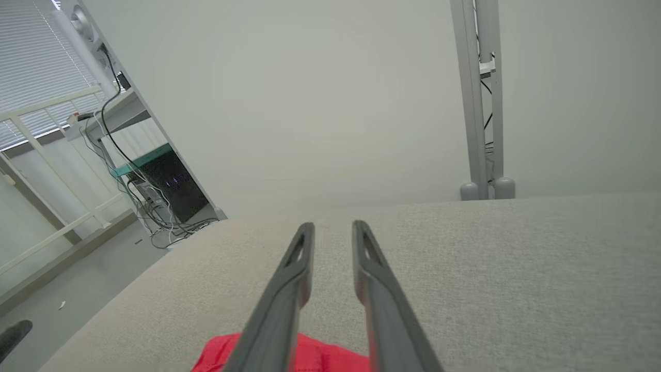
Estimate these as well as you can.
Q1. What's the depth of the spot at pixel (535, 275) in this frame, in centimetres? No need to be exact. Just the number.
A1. 21

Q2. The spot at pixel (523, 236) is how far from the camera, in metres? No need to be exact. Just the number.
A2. 0.26

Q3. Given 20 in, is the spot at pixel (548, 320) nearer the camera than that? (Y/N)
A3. Y

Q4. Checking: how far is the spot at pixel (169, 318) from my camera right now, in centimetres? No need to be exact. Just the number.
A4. 34

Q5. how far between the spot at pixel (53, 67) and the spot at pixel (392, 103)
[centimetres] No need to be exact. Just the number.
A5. 261

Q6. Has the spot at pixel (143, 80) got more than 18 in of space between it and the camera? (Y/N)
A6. Y

